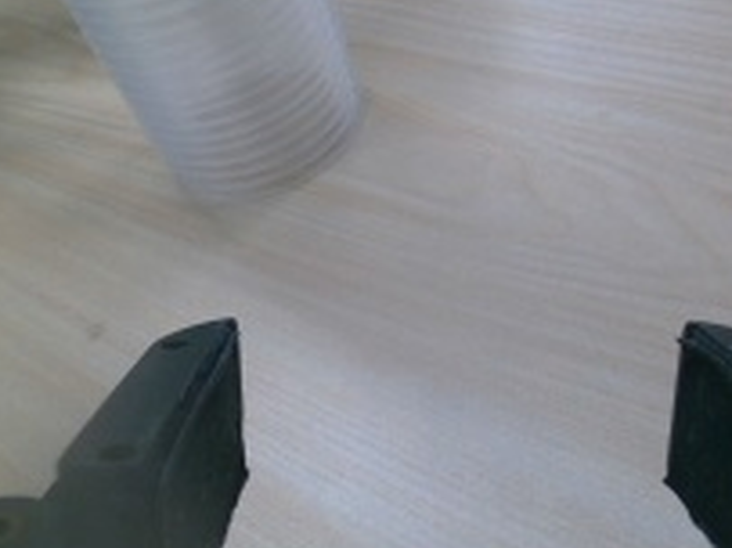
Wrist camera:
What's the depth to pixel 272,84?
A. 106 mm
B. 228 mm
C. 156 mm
B
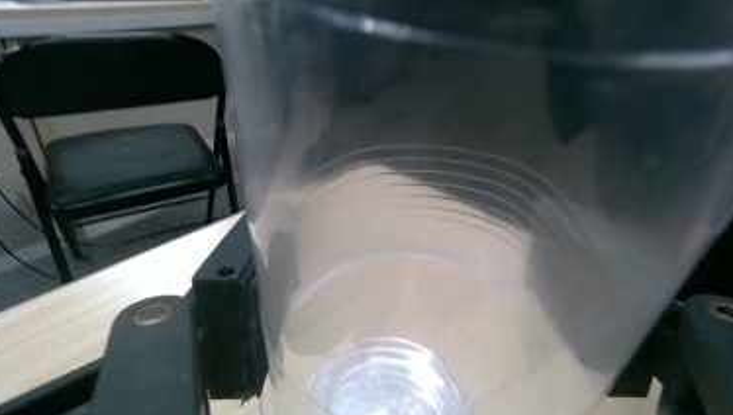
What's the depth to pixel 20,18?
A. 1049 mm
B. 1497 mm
A
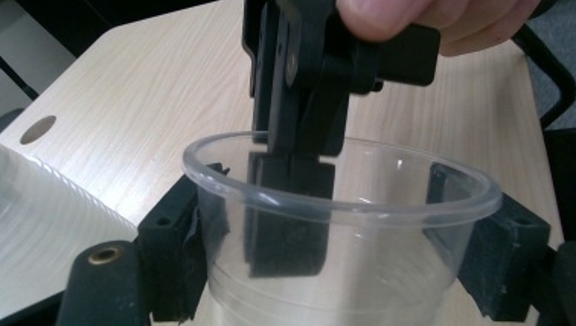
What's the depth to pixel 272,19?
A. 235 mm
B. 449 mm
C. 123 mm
C
